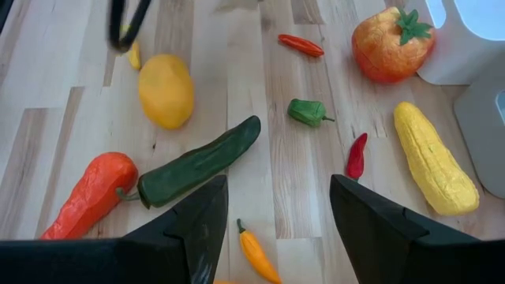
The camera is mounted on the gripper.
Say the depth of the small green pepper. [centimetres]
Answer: 26.4
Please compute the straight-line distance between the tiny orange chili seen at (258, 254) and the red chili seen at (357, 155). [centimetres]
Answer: 13.8
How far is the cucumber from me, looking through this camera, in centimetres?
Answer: 23.1
